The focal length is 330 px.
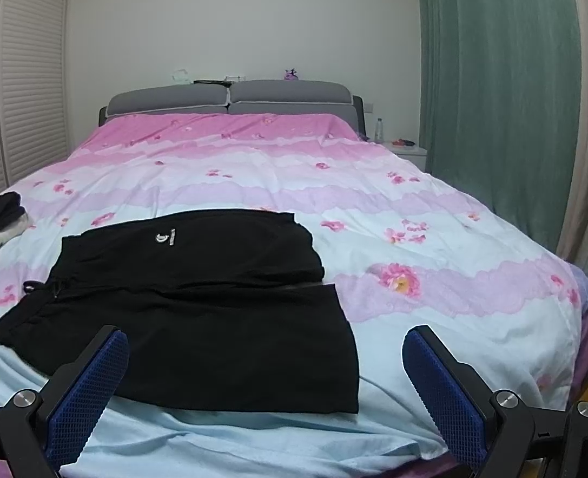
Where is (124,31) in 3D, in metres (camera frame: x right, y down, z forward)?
(-1.289, -1.619, 1.975)

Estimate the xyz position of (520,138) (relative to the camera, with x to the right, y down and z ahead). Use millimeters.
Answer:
(1236, -518, 1432)

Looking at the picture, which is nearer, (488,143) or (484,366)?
(484,366)

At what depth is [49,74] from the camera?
5.752 feet

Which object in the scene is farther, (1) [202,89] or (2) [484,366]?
(1) [202,89]

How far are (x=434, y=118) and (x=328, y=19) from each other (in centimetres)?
110.0

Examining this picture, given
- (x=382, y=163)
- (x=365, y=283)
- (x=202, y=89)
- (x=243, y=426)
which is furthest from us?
(x=202, y=89)

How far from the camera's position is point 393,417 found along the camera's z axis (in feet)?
1.079

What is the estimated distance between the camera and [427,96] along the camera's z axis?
2.280 meters

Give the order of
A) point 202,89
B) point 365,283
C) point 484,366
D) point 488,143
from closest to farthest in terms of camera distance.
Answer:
point 484,366 < point 365,283 < point 488,143 < point 202,89

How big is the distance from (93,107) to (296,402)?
107.64 inches

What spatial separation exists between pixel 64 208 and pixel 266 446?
0.843 meters

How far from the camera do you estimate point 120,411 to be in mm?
293

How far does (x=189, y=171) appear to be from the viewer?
100.5 cm

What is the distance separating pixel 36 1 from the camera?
1317mm

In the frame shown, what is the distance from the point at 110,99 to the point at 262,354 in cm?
260.1

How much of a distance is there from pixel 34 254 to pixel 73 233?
11.3 cm

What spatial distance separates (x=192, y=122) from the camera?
5.678 ft

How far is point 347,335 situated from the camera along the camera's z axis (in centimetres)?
40.9

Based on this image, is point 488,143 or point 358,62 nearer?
point 488,143

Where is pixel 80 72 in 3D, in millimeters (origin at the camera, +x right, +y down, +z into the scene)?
(-1691, -1342, 2024)

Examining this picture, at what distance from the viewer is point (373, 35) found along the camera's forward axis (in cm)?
221.4

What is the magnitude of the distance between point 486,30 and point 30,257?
2.349m
